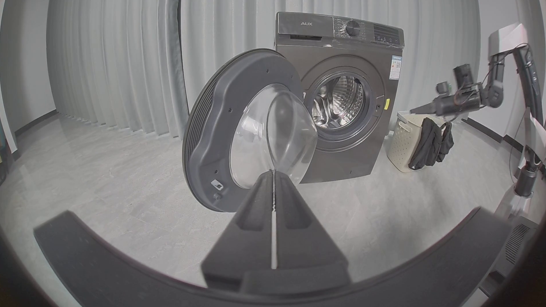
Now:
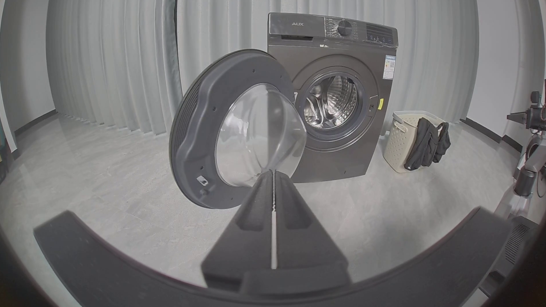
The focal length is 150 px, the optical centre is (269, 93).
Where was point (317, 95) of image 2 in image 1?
[323, 95]
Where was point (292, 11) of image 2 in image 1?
[299, 10]
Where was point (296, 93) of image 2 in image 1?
[304, 93]
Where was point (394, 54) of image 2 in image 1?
[400, 55]
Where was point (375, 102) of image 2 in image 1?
[381, 102]
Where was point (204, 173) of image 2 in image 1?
[218, 177]
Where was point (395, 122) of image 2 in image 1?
[399, 121]
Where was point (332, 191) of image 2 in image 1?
[338, 191]
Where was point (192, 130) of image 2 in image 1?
[207, 132]
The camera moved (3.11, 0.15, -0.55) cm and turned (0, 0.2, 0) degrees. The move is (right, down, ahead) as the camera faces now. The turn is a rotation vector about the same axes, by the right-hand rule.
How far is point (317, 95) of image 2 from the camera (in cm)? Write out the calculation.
Same point in image 1: (323, 95)
Lens distortion: small
Corrected for the turn = (323, 95) rotated by (0, -0.2, 0) degrees = (322, 95)
Shift in x = 322 - 317 = 5 px, too small to triangulate
Estimated depth ≈ 91.6 cm
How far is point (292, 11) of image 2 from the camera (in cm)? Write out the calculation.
Same point in image 1: (299, 10)
Lens distortion: too large to triangulate
Estimated depth ≈ 94.4 cm
